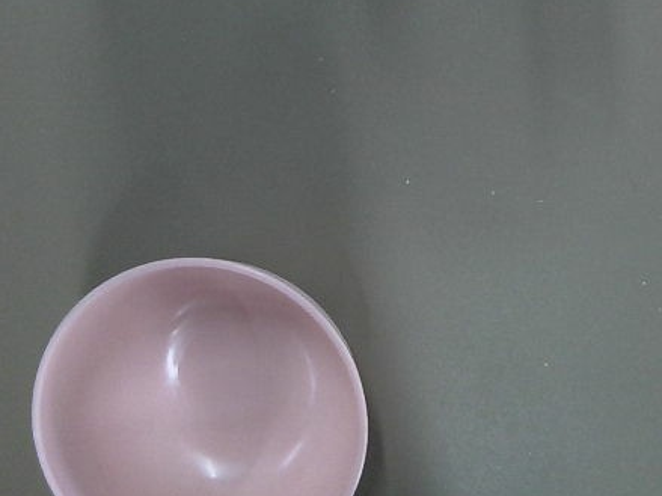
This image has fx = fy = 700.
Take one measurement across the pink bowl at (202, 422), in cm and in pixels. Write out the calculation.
Actual size ≈ 13.4 cm
Edges: (33, 416), (365, 416)
Size in pixels = 365 − 33 = 332 px
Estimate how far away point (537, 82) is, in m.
0.315
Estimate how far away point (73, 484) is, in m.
0.288
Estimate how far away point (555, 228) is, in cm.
32.2
